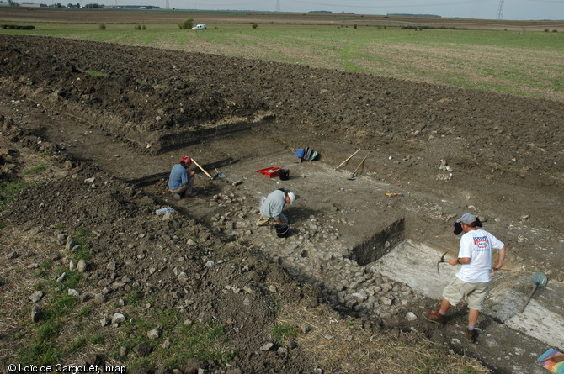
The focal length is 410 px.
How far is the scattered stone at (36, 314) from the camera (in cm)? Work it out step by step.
Endpoints: (38, 305), (33, 322)
True size: about 22.6 cm
Size in pixels = sqrt((38 - 33)^2 + (322 - 305)^2) = 18 px
Distance from the camera = focal length * true size / size in pixels = 410 * 22.6 / 18 = 514.8 cm
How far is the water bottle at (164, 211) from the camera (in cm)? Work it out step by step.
Endpoints: (155, 213), (173, 208)
True size: about 37.9 cm
Size in pixels = sqrt((173 - 155)^2 + (213 - 208)^2) = 19 px
Distance from the camera = focal length * true size / size in pixels = 410 * 37.9 / 19 = 817.8 cm
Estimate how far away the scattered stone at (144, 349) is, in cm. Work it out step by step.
Endpoints: (134, 349), (152, 349)
True size: about 21.8 cm
Size in pixels = 152 - 134 = 18 px
Distance from the camera = focal length * true size / size in pixels = 410 * 21.8 / 18 = 496.6 cm
